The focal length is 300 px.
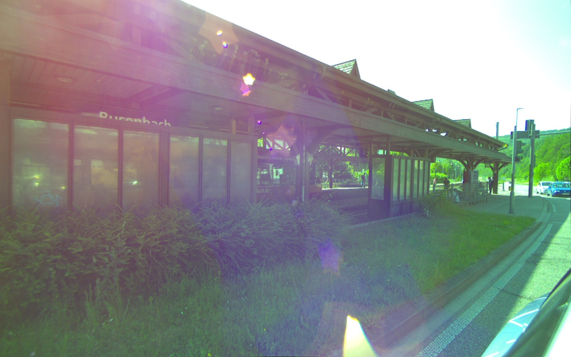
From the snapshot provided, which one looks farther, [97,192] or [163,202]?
[97,192]

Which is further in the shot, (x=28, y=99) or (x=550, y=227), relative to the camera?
(x=550, y=227)

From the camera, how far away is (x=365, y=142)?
13.0 metres

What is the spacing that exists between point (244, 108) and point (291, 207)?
2.21 meters

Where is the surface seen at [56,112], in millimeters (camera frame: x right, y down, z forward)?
(-2852, -760, 3744)

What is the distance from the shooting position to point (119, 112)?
5.40 m

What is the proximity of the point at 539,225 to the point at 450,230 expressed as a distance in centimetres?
403

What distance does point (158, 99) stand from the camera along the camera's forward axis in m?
5.71

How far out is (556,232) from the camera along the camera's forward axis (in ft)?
26.9

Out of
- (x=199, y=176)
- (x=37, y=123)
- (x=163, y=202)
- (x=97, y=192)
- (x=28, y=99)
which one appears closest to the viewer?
(x=37, y=123)

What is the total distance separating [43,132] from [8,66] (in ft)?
3.49

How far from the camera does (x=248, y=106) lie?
5977 millimetres

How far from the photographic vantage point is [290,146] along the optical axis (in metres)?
8.95

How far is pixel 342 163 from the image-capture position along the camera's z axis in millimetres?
42387

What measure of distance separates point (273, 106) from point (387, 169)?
633 cm

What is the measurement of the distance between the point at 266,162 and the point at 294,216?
42.4ft

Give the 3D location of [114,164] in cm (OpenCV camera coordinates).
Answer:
(-241, -14, 425)

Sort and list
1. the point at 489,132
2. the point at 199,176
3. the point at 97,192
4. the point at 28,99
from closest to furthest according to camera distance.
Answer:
the point at 199,176 < the point at 28,99 < the point at 97,192 < the point at 489,132

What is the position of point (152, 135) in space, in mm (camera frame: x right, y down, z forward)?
(-2004, -590, 4581)

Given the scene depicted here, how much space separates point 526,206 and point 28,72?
818 inches

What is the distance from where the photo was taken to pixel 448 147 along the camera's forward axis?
15.2 meters

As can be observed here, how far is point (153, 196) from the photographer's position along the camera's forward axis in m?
4.66

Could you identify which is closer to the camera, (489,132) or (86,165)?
(86,165)
